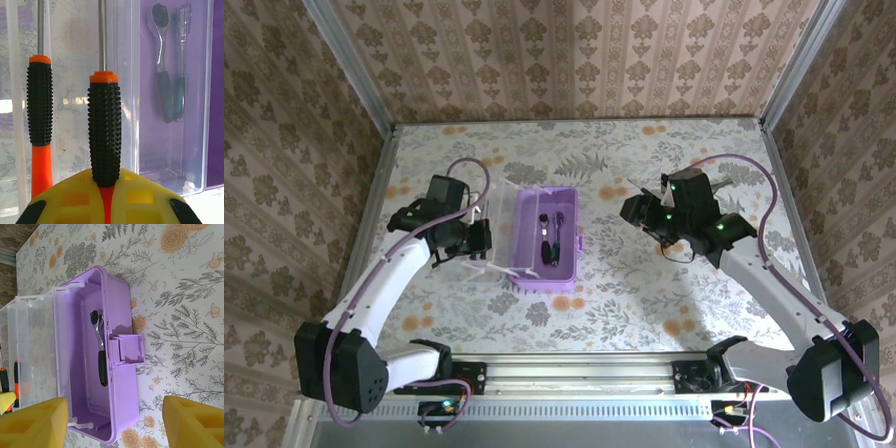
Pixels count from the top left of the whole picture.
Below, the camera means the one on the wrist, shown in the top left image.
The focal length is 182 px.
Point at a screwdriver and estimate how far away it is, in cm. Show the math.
Pixel: (104, 130)
Edge pixels: (88, 112), (121, 111)
Span in pixels = √((121 - 88)² + (112 - 111)²) = 33 px
Real span ≈ 1.4 cm
Distance from the camera = focal length × real span / span in pixels = 182 × 1.4 / 33 = 7.7 cm
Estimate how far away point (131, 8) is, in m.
0.23
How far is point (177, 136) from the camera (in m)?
0.27
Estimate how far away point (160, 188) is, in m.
0.07
